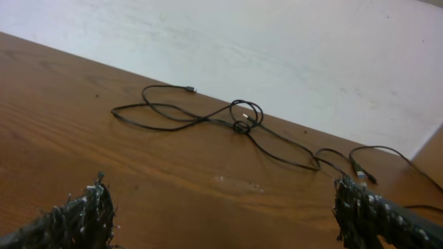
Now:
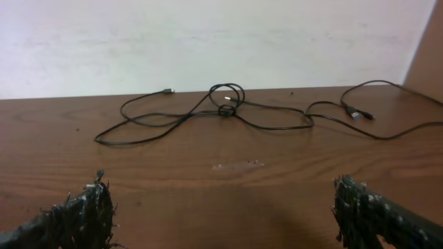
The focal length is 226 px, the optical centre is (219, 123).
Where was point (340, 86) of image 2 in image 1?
[353, 141]
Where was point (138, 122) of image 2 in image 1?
[156, 108]
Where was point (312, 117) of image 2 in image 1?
[319, 162]
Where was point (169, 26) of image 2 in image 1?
[214, 31]
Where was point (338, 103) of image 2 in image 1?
[347, 157]
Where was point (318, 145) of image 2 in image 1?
[318, 190]
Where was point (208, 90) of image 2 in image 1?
[229, 101]
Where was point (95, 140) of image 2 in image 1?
[112, 111]
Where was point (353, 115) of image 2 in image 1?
[358, 173]
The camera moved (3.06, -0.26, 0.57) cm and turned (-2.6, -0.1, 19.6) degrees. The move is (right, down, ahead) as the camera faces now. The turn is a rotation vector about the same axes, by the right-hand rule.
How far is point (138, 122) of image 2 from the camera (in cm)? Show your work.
Same point in image 1: (156, 108)
Lens distortion: small
Without the rotation = (156, 108) rotated by (2.6, 0.1, -19.6) degrees = (153, 120)
Shift in x = 153 - 138 = 15 px
Pixels from centre = 153 - 219 = -66 px
Depth = (focal length · move right - pixels from centre · move ahead) / shift = (226 · 3.06 - (-66) · 0.57) / 15 = (691.56 - (-37.62)) / 15 = 729.18 / 15 = 48.6 cm
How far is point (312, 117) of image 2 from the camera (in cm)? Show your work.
Same point in image 1: (319, 162)
Lens distortion: small
Without the rotation = (319, 162) rotated by (2.6, 0.1, -19.6) degrees = (325, 116)
Shift in x = 325 - 312 = 13 px
Pixels from centre = 325 - 219 = 106 px
Depth = (focal length · move right - pixels from centre · move ahead) / shift = (226 · 3.06 - 106 · 0.57) / 13 = (691.56 - 60.42) / 13 = 631.14 / 13 = 48.5 cm
